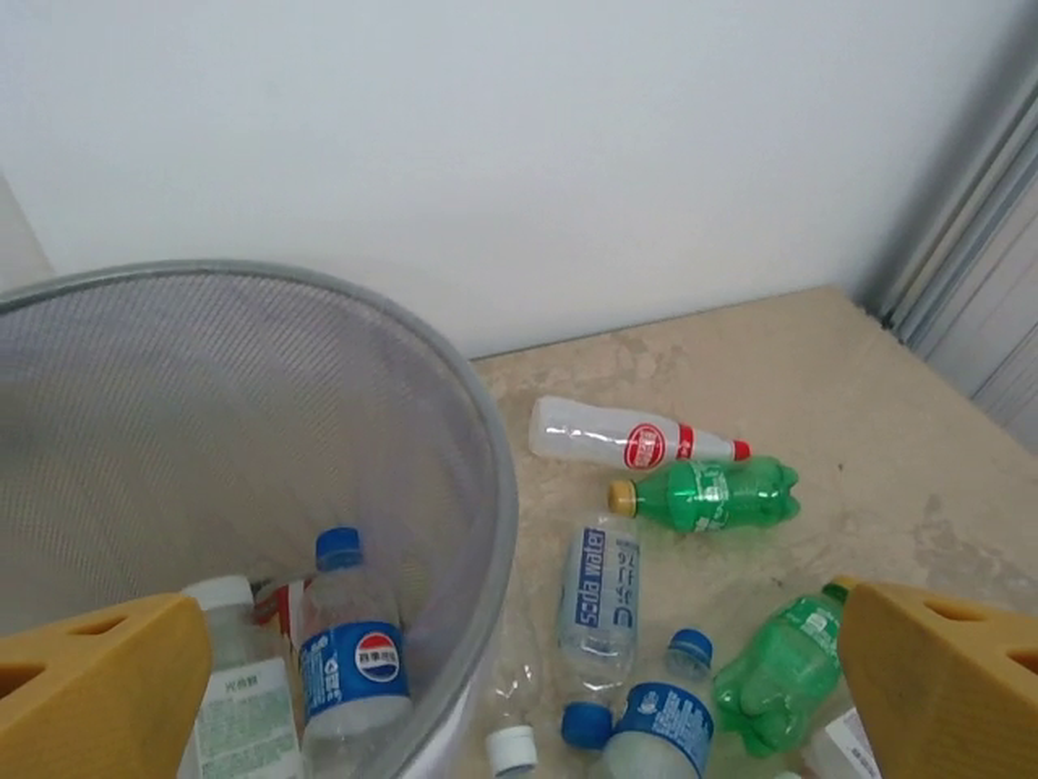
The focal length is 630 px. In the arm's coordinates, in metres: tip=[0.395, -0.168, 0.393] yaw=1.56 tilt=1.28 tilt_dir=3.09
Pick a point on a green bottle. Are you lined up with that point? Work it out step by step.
Green bottle: pixel (693, 495)
Spot straight below the gripper: below the picture
Gap right in the picture ≈ 0.179 m
Gap up in the picture ≈ 0.272 m
Picture right, in the arm's axes = (cos(yaw), sin(yaw)) = (cos(1.56), sin(1.56)) = (0.011, 1.000)
Picture up, in the arm's axes = (-sin(yaw), cos(yaw)) = (-1.000, 0.011)
Move = gap right × picture right + gap up × picture up = 0.179 × (0.011, 1.000) + 0.272 × (-1.000, 0.011) = (-0.270, 0.182) m
Goal = tip + move = (0.395, -0.168) + (-0.270, 0.182) = (0.125, 0.014) m
Length of the move = √((-0.270)² + 0.182²) = 0.326 m
Lined up (within 0.02 m)? 0.326 ≥ 0.02, so no
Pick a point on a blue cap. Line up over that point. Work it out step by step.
Blue cap: pixel (586, 721)
Spot straight below the gripper: below the picture
Gap right in the picture ≈ 0.081 m
Gap up in the picture ≈ 0.103 m
Picture right, in the arm's axes = (cos(yaw), sin(yaw)) = (cos(1.56), sin(1.56)) = (0.011, 1.000)
Picture up, in the arm's axes = (-sin(yaw), cos(yaw)) = (-1.000, 0.011)
Move = gap right × picture right + gap up × picture up = 0.081 × (0.011, 1.000) + 0.103 × (-1.000, 0.011) = (-0.102, 0.082) m
Goal = tip + move = (0.395, -0.168) + (-0.102, 0.082) = (0.293, -0.086) m
Length of the move = √((-0.102)² + 0.082²) = 0.131 m
Lined up already (within 0.02 m)? 0.131 ≥ 0.02, so no
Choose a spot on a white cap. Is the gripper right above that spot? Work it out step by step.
White cap: pixel (510, 747)
Spot straight below the gripper: below the picture
Gap right in the picture ≈ 0.032 m
Gap up in the picture ≈ 0.085 m
Picture right, in the arm's axes = (cos(yaw), sin(yaw)) = (cos(1.56), sin(1.56)) = (0.011, 1.000)
Picture up, in the arm's axes = (-sin(yaw), cos(yaw)) = (-1.000, 0.011)
Move = gap right × picture right + gap up × picture up = 0.032 × (0.011, 1.000) + 0.085 × (-1.000, 0.011) = (-0.085, 0.033) m
Goal = tip + move = (0.395, -0.168) + (-0.085, 0.033) = (0.310, -0.135) m
Length of the move = √((-0.085)² + 0.033²) = 0.091 m
Lined up (within 0.02 m)? 0.091 ≥ 0.02, so no
